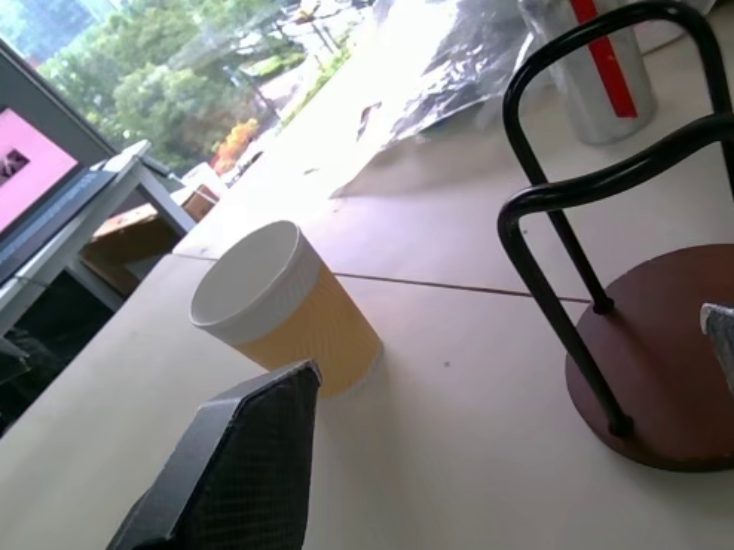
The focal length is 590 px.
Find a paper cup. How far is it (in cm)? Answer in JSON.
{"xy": [271, 301], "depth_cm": 28.7}
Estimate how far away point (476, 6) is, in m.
0.447
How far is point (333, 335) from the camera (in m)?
0.312
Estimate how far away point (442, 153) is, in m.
0.480
